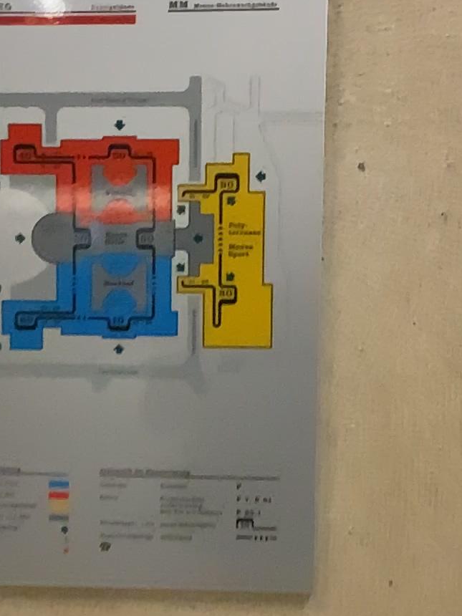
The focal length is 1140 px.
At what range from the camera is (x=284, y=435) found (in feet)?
4.07

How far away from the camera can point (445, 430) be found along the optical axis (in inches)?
49.3

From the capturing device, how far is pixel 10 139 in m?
1.22

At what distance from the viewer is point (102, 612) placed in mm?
1259

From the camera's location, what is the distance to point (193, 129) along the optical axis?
123cm

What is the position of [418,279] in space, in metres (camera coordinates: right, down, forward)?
(0.20, -0.03, 1.24)

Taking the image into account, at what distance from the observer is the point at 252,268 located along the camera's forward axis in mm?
1229

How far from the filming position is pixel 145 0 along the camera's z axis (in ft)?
3.99

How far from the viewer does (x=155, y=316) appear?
1241mm

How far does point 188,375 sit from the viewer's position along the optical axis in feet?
4.07
